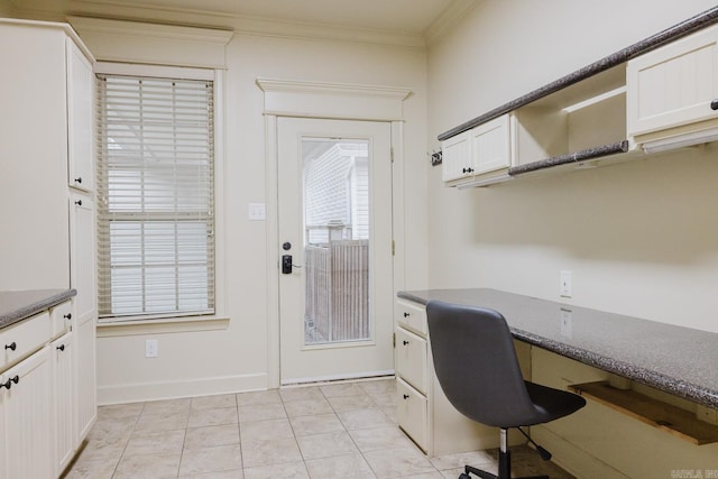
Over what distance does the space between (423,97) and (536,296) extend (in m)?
2.01

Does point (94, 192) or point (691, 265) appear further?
point (94, 192)

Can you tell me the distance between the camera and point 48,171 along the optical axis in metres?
2.10

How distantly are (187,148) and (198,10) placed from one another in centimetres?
95

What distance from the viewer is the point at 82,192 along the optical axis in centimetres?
237

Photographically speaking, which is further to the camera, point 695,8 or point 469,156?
point 469,156

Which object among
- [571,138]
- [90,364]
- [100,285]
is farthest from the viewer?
[100,285]

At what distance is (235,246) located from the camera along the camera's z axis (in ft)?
10.8

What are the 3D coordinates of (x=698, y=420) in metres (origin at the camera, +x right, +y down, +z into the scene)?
(1.10, 0.59, 1.48)

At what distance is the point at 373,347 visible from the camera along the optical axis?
141 inches

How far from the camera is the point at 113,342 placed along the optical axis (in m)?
3.08

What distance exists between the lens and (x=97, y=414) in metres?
2.74

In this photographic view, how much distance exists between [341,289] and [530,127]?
1.92 meters

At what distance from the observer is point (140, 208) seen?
311 centimetres

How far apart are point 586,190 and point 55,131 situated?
7.98 ft

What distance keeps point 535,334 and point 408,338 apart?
981 millimetres

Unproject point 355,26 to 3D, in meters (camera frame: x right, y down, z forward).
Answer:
(-0.03, -1.60, 3.42)

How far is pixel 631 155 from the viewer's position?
156 cm

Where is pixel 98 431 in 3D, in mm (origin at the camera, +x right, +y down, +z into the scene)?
(-1508, 1109, 2633)

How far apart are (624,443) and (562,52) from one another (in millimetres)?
1751

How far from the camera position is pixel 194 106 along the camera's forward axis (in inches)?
126

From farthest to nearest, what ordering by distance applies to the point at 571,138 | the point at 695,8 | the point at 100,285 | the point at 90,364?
the point at 100,285 → the point at 90,364 → the point at 571,138 → the point at 695,8

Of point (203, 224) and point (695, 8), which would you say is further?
point (203, 224)
